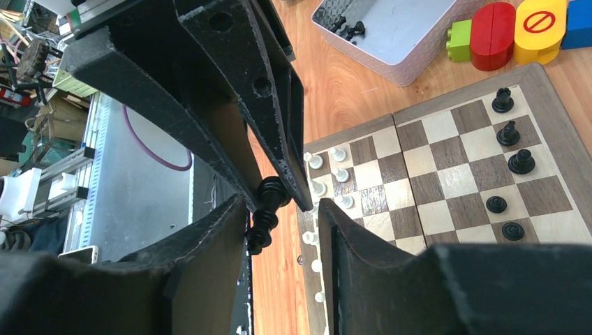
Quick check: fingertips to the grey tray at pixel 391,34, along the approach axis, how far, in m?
0.318 m more.
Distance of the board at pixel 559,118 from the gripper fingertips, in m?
0.278 m away.
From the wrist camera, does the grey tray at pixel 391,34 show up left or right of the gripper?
The answer is right.
